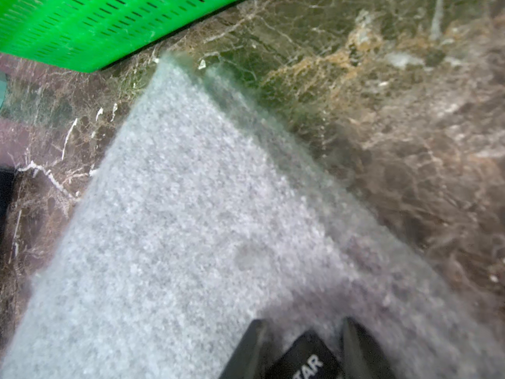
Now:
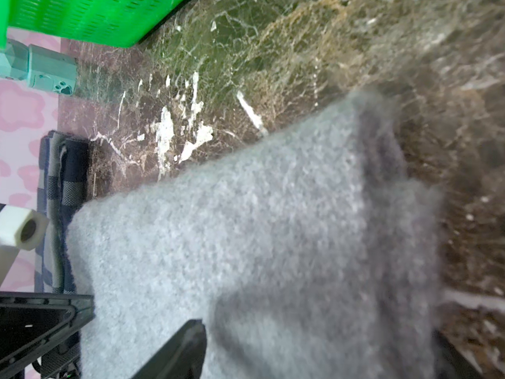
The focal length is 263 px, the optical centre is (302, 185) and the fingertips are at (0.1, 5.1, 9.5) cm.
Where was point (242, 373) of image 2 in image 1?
out of view
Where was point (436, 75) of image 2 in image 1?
[451, 141]
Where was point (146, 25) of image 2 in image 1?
[118, 53]
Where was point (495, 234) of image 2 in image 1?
out of view
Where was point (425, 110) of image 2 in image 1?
[442, 172]
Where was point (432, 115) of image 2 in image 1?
[450, 177]
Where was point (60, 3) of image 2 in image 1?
[16, 18]
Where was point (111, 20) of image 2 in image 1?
[76, 44]
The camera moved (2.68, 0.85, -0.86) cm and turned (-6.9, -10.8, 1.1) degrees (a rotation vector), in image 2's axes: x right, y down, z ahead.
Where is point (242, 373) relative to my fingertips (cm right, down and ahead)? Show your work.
Match in image 1: out of view, so can't triangulate
Depth by eye ~ 10.3 cm
Right of the camera ~ -2.3 cm
Down from the camera ~ 6.9 cm
Offset = (right, down, depth) - fingertips = (-2.3, 6.9, 10.3) - (0.1, 5.1, 9.5) = (-2.4, 1.8, 0.8) cm
Between the fingers? no
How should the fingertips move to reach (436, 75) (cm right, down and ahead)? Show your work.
Match in image 1: (451, 141)
Lens distortion: small
With the camera's turn undone = (451, 141) rotated by (6.9, 10.8, -1.1) degrees = (530, 95)
Parallax in x = 530 - 436 = 94 px
Pixels from centre = 530 - 302 = 228 px
Depth = (focal length * move right - pixels from centre * move ahead) / parallax = (263 * 2.68 - 228 * (-0.86)) / 94 = (704.84 - (-196.08)) / 94 = 900.92 / 94 = 9.6 cm
Right of the camera ~ 4.9 cm
Down from the camera ~ -3.7 cm
Offset = (right, down, depth) - fingertips = (4.9, -3.7, 9.6) - (0.1, 5.1, 9.5) = (4.8, -8.8, 0.1) cm
Between the fingers? no
